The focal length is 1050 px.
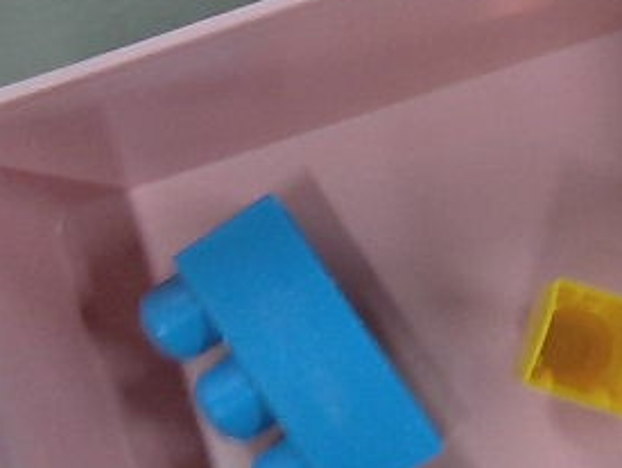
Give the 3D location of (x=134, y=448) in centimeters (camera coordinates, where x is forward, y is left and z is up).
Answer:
(35.1, 5.9, -7.2)

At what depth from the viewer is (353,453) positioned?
1.026 ft

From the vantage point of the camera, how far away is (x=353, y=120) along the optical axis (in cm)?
35.7

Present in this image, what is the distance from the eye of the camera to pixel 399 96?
1.148ft

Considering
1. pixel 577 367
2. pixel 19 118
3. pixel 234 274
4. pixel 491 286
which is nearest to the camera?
pixel 19 118

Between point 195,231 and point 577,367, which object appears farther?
point 195,231

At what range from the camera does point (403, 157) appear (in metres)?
0.35

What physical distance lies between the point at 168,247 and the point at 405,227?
0.08 m

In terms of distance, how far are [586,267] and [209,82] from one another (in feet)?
0.47

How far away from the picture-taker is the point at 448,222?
35.1 centimetres

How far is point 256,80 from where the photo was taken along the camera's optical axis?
0.978ft

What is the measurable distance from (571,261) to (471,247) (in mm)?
33

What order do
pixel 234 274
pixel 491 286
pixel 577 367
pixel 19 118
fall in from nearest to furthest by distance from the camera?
pixel 19 118
pixel 577 367
pixel 234 274
pixel 491 286

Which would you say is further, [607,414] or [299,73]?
[607,414]

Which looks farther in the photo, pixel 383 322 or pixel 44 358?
pixel 383 322

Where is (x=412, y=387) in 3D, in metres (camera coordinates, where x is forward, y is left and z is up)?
(0.346, -0.034, -0.051)

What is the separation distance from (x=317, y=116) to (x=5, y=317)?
0.388ft

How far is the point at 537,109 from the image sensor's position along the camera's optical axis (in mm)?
352

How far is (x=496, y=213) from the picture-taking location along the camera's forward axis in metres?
0.35

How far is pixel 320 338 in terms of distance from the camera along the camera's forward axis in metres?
0.32

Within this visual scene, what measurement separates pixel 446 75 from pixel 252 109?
0.223 ft

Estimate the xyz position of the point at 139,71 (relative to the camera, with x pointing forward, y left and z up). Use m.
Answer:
(0.268, 0.043, 0.041)

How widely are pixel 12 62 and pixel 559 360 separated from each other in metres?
0.21
